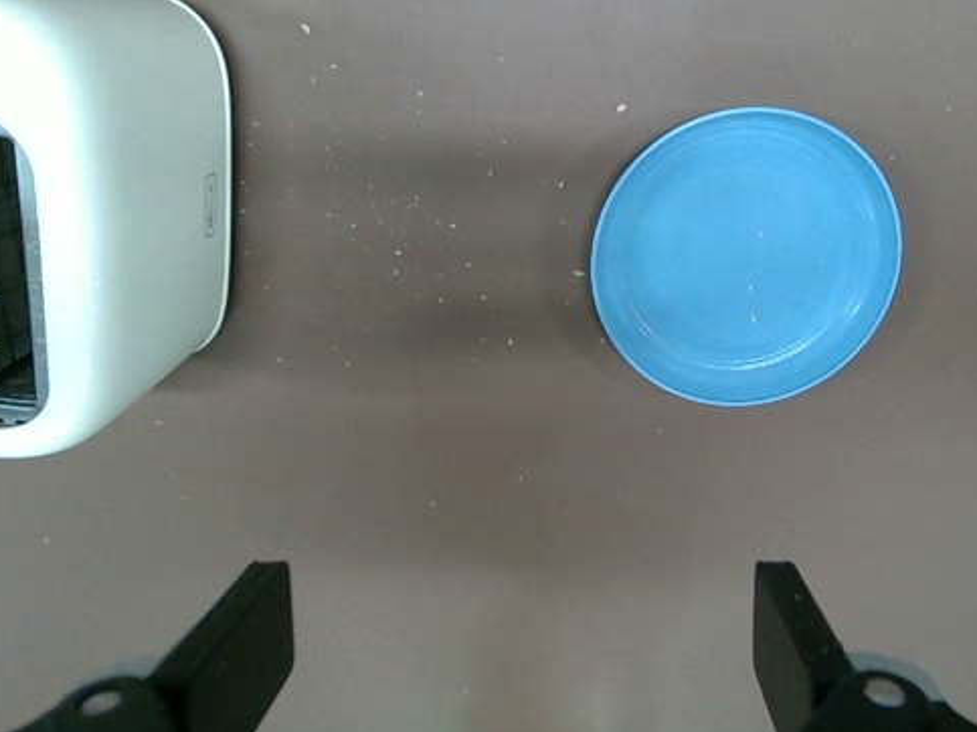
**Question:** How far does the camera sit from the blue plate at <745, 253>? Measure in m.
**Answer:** 0.518

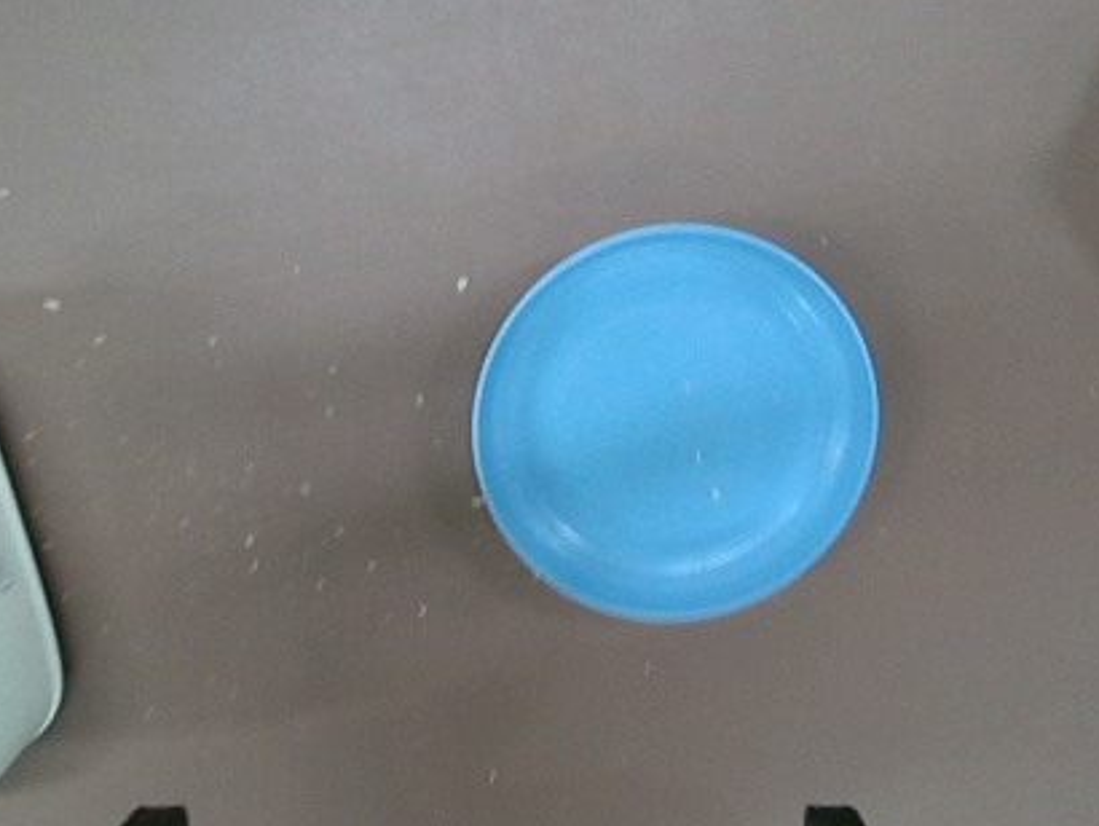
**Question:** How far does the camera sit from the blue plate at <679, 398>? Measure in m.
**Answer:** 0.522

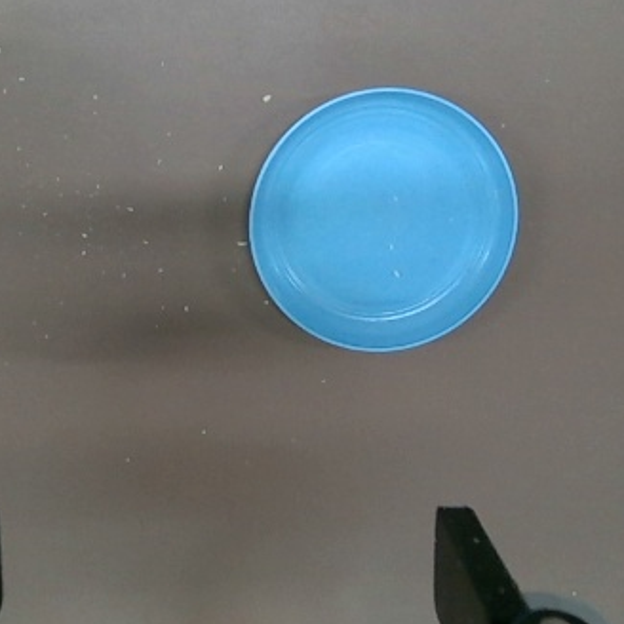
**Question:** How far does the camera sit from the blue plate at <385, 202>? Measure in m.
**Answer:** 0.559

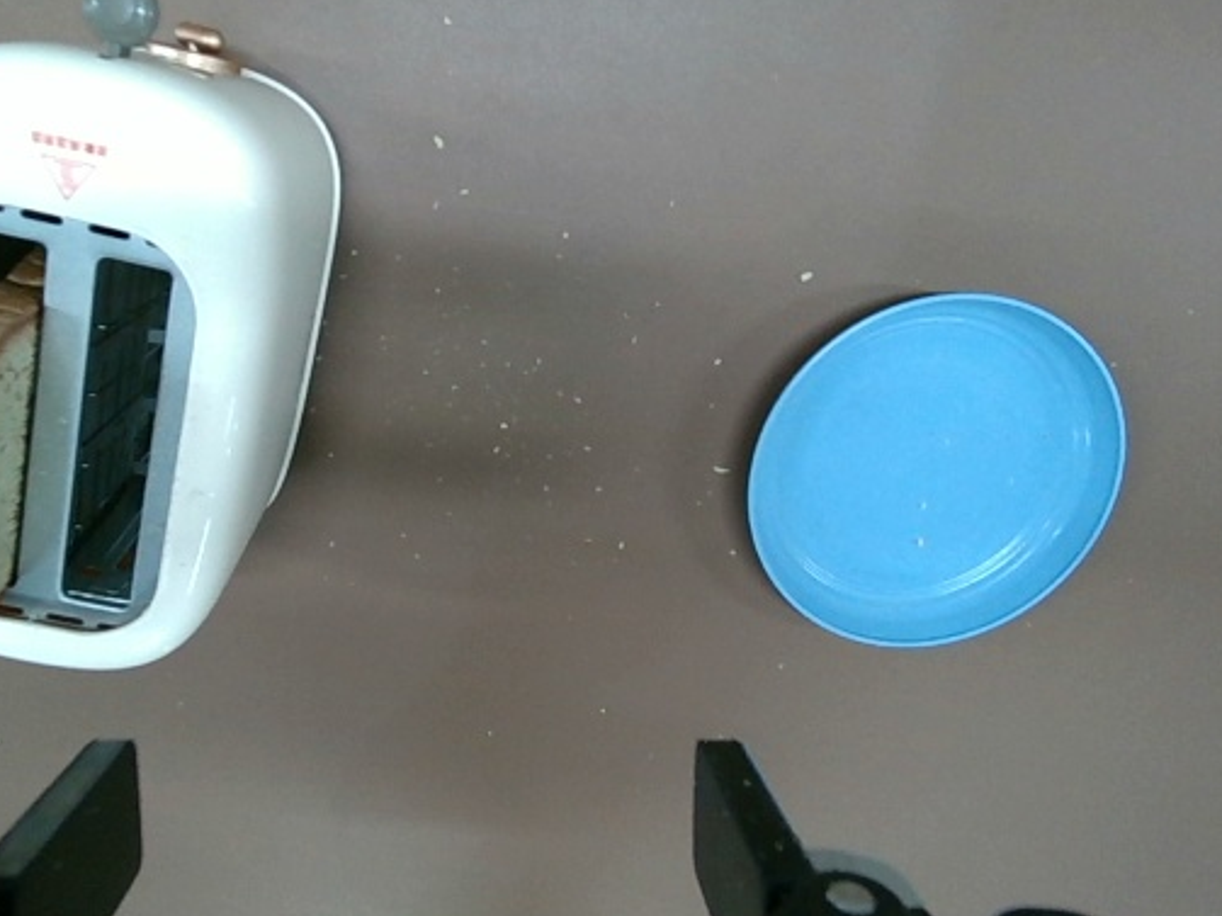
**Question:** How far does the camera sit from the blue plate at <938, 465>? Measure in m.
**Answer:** 0.506

